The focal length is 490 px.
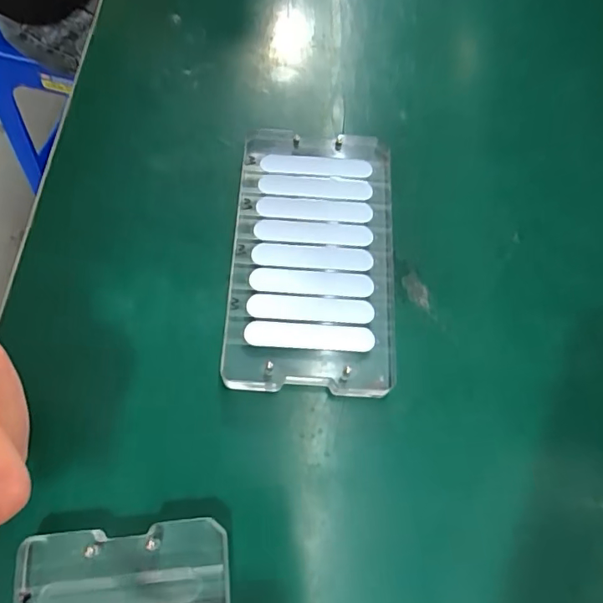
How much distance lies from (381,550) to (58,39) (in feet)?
2.215

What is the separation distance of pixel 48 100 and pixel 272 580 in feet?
2.572

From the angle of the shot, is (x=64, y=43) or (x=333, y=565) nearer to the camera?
(x=333, y=565)

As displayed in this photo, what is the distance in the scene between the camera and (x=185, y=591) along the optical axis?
6.18 inches

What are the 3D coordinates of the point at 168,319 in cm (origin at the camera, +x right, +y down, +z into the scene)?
(-5.6, 0.8, 20.8)

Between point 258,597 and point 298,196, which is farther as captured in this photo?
point 298,196

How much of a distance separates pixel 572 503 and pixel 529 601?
0.131 feet

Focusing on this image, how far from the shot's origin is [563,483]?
19.3cm

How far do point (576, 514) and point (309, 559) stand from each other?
0.339 ft

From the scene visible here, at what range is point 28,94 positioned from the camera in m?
0.734

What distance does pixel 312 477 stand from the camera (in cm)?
18.5

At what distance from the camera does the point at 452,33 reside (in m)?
0.613

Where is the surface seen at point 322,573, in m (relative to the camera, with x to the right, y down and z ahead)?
(0.007, 0.096, 0.172)

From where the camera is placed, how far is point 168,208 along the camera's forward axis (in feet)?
0.773

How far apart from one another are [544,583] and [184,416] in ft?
0.479

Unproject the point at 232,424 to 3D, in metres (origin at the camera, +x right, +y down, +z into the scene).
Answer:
(-0.027, 0.048, 0.191)

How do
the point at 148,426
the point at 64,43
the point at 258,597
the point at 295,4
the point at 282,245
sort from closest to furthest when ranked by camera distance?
the point at 258,597
the point at 148,426
the point at 282,245
the point at 295,4
the point at 64,43

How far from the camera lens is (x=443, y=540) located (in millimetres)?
182

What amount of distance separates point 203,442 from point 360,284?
0.292 feet

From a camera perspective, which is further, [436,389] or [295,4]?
[295,4]

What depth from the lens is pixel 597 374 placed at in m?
0.209

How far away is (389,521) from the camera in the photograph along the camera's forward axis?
18.3 centimetres

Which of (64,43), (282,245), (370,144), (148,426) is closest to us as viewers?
(148,426)
